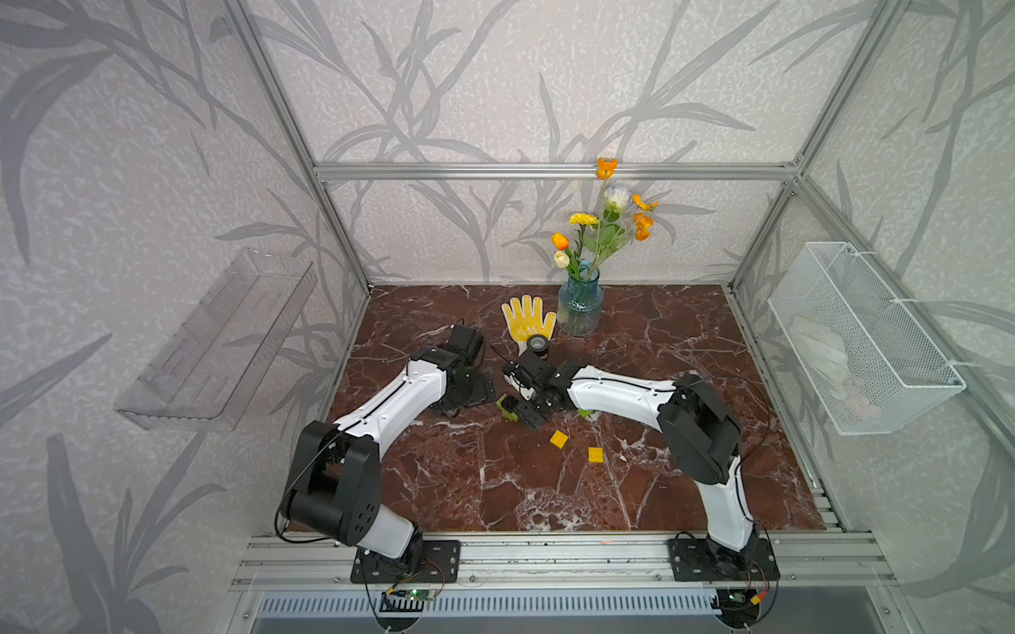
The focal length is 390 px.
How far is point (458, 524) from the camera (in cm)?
79.8
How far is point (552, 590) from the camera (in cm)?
73.2
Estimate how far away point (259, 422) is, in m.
0.815
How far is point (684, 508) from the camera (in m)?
0.818
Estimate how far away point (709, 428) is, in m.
0.540
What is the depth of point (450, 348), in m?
0.711
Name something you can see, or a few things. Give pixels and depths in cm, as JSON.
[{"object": "blue glass vase", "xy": [579, 301], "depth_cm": 104.0}, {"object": "artificial flower bouquet", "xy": [597, 241], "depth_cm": 96.8}, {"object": "aluminium front rail", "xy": [490, 562], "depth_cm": 76.5}]
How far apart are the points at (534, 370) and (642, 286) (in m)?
0.644
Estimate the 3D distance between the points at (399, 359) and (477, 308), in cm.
26.8
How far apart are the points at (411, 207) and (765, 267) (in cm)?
102.9
